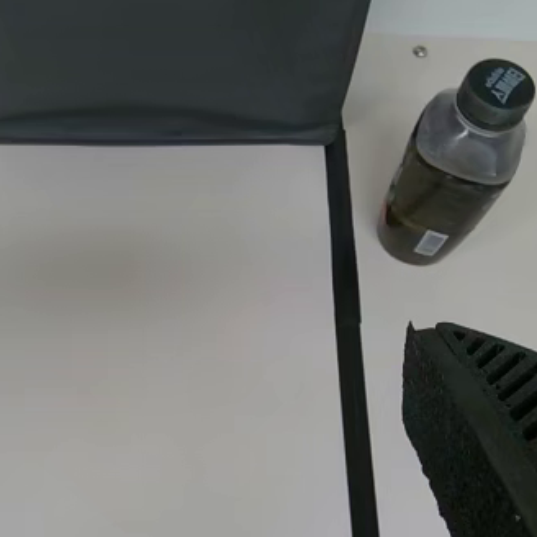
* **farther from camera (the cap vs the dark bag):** dark bag
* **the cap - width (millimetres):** 39
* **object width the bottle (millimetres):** 64
